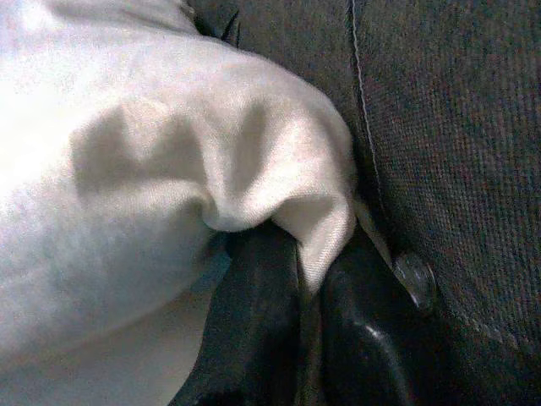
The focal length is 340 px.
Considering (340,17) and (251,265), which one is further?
(340,17)

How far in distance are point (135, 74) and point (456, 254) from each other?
0.08 metres

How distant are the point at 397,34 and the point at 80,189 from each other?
0.229ft

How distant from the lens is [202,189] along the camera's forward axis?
0.219 feet

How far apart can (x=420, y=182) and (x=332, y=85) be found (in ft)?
0.13

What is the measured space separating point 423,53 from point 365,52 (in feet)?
0.06

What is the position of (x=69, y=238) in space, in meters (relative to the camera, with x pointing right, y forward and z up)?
(-0.035, 0.061, -0.007)

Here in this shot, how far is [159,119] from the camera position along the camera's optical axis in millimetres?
65

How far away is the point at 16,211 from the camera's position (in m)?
0.06

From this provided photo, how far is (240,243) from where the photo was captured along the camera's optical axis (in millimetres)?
69

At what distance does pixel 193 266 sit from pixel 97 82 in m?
0.05

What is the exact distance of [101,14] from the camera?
13.4cm

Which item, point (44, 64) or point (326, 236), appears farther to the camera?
point (44, 64)

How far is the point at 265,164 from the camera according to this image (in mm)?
71

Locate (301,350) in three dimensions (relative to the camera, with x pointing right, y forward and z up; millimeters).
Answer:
(6, 69, -30)

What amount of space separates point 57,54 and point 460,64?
0.10 meters

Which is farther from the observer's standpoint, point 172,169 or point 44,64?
point 44,64

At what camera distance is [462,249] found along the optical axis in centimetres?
7.0

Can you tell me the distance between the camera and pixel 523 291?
62 millimetres

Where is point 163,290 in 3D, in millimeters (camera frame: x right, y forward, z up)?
(-23, 75, -20)

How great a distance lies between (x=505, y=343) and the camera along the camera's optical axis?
6.8 cm
